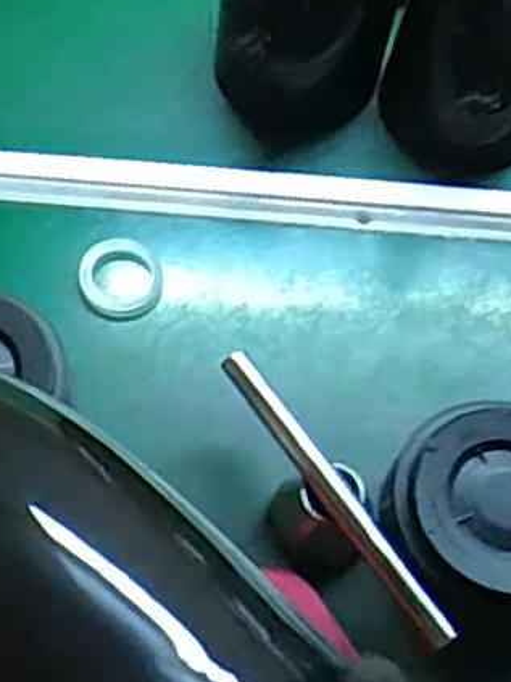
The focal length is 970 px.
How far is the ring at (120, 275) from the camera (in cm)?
67.9
